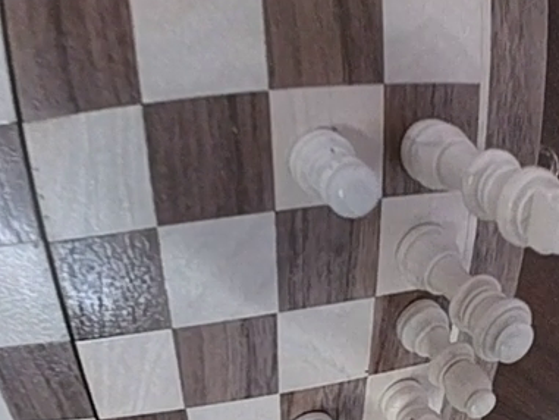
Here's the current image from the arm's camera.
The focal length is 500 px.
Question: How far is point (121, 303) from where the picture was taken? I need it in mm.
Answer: 125

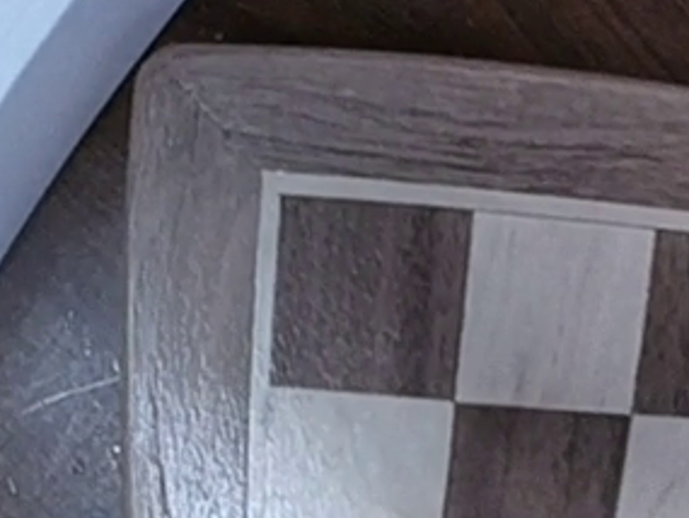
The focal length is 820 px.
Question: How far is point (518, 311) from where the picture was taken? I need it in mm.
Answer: 127

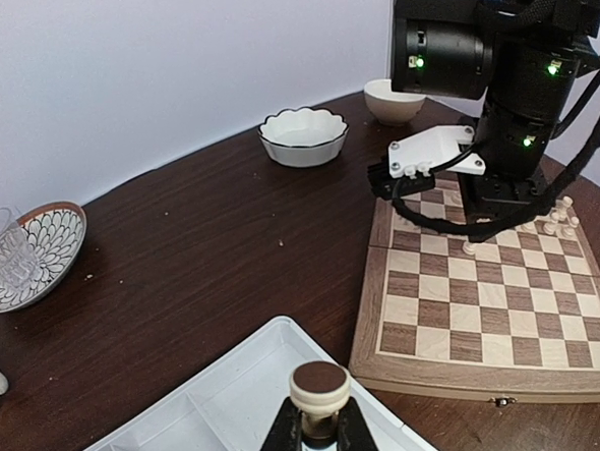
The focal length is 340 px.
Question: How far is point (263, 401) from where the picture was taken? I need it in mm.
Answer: 260

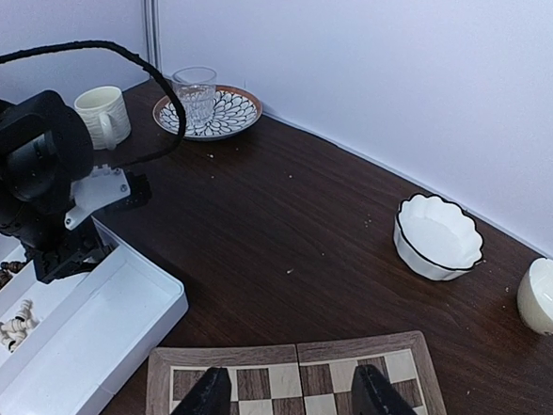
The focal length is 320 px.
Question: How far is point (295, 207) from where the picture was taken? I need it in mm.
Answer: 461

